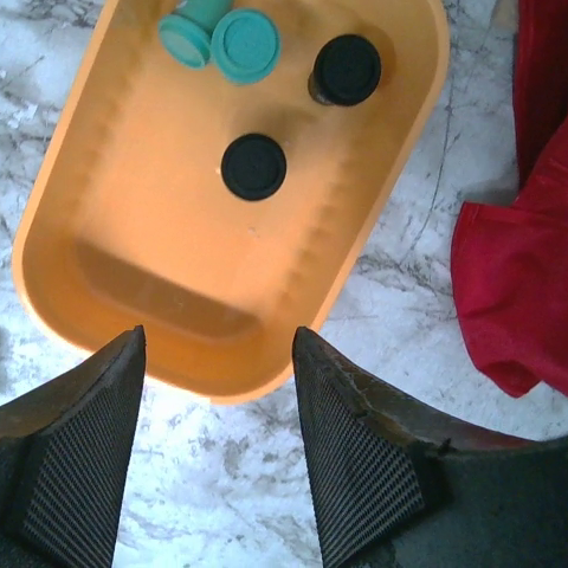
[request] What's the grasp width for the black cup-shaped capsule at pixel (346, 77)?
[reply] Approximately 3.6 cm.
